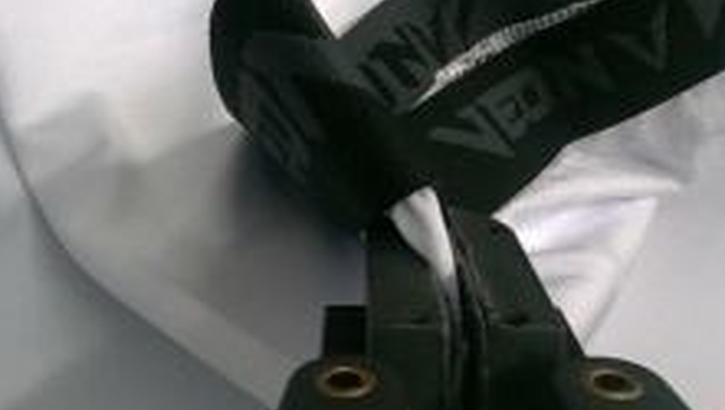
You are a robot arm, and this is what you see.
depth offset the surface at (546, 191) relative to the surface at (316, 86): 11.4 cm.
the surface at (178, 8) distance from viewpoint: 19.6 cm.
the surface at (546, 191)–the surface at (477, 349) distance: 14.1 cm.
larger camera distance the surface at (126, 260) or the surface at (477, 349): The surface at (126, 260).
